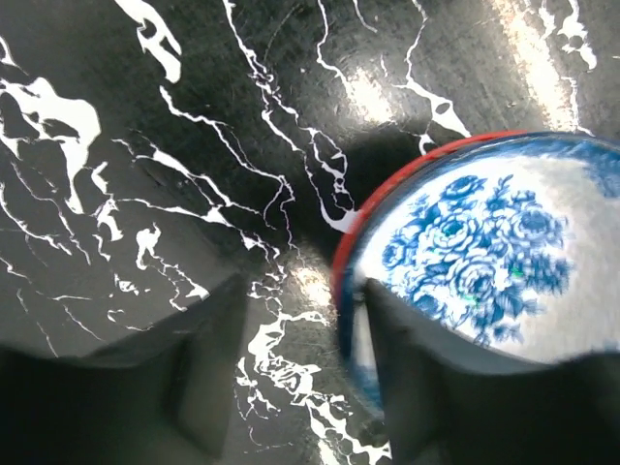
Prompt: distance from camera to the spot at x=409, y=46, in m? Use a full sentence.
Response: The depth of the spot at x=409, y=46 is 0.163 m.

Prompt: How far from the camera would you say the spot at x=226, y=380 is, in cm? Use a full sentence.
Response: The estimated depth of the spot at x=226, y=380 from the camera is 11.2 cm.

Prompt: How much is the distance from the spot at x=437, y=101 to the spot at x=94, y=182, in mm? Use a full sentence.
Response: The spot at x=437, y=101 and the spot at x=94, y=182 sit about 159 mm from each other.

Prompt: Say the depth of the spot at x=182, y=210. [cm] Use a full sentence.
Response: Seen from the camera, the spot at x=182, y=210 lies at a depth of 17.5 cm.

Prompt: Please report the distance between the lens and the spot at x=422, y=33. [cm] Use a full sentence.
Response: The spot at x=422, y=33 has a depth from the camera of 16.2 cm.

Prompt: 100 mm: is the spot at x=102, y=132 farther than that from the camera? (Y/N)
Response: Y.

